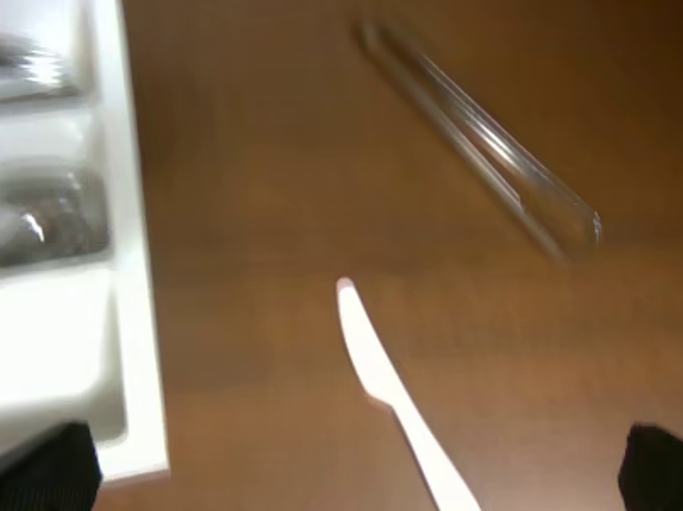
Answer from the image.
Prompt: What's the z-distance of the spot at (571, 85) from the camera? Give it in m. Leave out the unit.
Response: 0.443

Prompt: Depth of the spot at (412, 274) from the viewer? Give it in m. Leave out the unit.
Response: 0.380

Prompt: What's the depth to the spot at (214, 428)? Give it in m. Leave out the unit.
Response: 0.337

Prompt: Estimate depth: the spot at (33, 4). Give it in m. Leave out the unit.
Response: 0.375

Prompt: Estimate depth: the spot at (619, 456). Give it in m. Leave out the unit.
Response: 0.358

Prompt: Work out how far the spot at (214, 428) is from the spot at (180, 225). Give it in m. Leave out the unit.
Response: 0.134

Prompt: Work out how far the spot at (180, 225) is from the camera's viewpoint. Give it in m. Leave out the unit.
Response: 0.373

